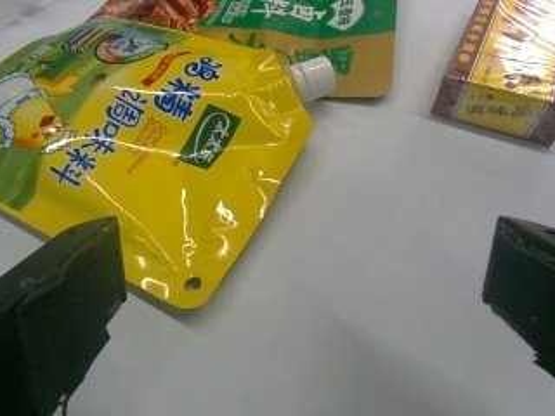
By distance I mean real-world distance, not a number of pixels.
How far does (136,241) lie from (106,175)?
39mm

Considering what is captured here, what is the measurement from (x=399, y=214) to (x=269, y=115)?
0.256ft

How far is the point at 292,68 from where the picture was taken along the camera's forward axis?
0.200m

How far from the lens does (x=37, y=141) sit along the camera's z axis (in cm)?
18.1

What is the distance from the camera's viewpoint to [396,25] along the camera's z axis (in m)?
0.261

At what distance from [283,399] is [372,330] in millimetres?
40

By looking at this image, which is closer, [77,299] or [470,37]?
[77,299]

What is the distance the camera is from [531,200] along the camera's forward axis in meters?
0.171

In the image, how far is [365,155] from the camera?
0.190 metres

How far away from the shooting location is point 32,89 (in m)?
0.201

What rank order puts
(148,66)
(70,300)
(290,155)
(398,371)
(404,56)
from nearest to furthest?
(70,300) → (398,371) → (290,155) → (148,66) → (404,56)

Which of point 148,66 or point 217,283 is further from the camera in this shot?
point 148,66

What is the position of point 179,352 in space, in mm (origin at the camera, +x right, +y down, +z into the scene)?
(-36, 53, 137)

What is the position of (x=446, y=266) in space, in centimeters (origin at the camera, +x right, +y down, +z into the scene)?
(6.8, 2.4, 15.4)

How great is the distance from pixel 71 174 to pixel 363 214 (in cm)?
13.4

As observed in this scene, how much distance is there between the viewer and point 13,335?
0.179ft

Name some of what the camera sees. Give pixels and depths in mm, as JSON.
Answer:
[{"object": "pouch", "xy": [155, 148], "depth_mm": 181}]

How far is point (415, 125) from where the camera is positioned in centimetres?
20.1
